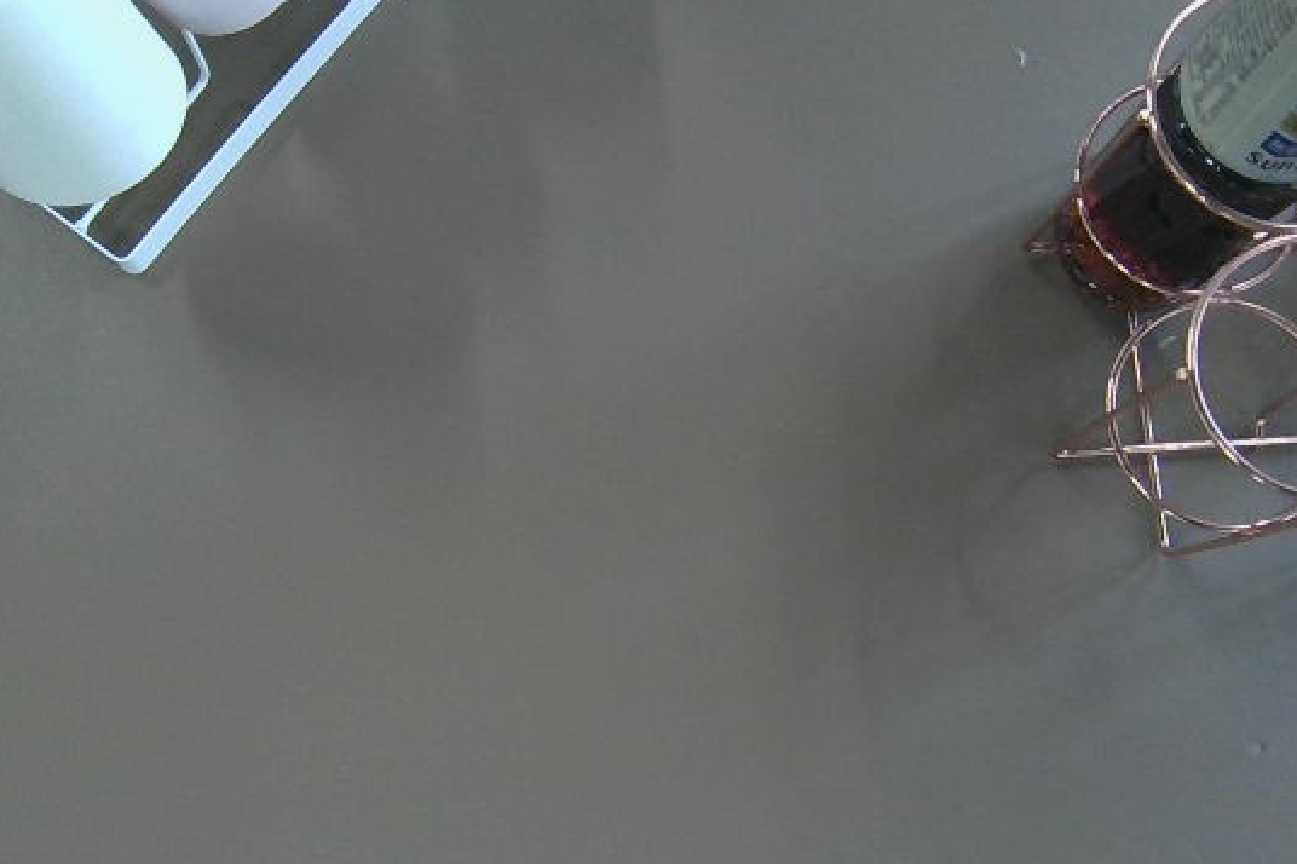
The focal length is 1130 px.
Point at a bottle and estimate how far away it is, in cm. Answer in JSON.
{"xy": [1281, 88], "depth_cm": 32.3}
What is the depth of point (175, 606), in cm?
44.5
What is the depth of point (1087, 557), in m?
0.455
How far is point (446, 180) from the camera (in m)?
0.470
